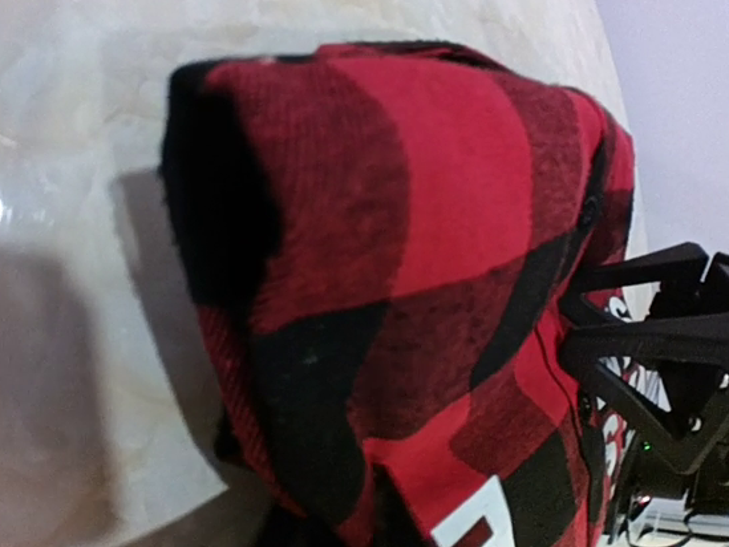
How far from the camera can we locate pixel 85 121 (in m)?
0.07

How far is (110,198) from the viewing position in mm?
74

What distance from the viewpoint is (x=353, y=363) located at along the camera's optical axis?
71mm

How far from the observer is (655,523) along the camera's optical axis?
55.5 cm

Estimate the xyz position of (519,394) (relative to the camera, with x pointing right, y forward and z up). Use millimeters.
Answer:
(47, 129, -37)

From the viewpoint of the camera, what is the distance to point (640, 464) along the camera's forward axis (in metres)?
0.39

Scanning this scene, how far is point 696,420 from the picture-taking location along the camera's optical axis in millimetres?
141

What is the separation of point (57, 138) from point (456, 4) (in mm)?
173

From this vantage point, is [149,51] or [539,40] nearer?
[149,51]

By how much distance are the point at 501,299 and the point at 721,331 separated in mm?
106

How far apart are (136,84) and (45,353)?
55 mm

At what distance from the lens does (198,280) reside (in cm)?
6.0

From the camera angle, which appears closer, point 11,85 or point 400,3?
point 11,85

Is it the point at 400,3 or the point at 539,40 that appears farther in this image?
the point at 539,40

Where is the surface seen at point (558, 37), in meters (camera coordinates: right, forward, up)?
(0.149, 0.288, 0.175)

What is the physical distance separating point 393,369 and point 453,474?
46 millimetres

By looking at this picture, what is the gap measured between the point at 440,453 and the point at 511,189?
0.06 m

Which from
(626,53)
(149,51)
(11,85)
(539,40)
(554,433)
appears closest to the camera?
(11,85)

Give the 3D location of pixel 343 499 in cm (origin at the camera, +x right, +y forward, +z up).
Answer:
(-0.3, 7.3, -4.0)

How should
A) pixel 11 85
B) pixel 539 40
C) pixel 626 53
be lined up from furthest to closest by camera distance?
pixel 626 53 → pixel 539 40 → pixel 11 85

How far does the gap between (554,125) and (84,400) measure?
112 mm

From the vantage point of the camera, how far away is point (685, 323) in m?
0.14

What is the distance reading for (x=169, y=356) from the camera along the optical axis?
82 millimetres
